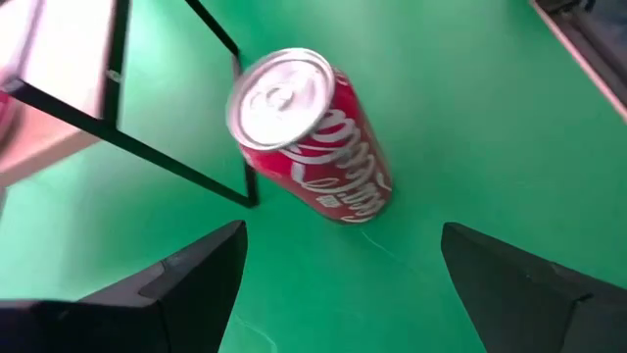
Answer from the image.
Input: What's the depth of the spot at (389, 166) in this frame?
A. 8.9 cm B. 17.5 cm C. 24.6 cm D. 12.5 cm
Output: C. 24.6 cm
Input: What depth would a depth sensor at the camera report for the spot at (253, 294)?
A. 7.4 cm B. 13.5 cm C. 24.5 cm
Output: C. 24.5 cm
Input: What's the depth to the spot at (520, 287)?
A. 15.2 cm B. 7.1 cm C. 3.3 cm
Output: B. 7.1 cm
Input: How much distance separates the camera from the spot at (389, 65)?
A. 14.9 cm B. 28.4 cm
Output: B. 28.4 cm
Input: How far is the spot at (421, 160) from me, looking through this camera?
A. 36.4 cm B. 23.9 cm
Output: B. 23.9 cm
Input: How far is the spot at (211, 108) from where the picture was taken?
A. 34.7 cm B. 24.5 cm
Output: A. 34.7 cm
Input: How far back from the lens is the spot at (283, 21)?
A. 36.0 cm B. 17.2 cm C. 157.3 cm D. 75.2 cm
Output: A. 36.0 cm
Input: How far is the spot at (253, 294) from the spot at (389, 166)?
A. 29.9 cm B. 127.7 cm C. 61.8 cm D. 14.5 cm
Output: D. 14.5 cm
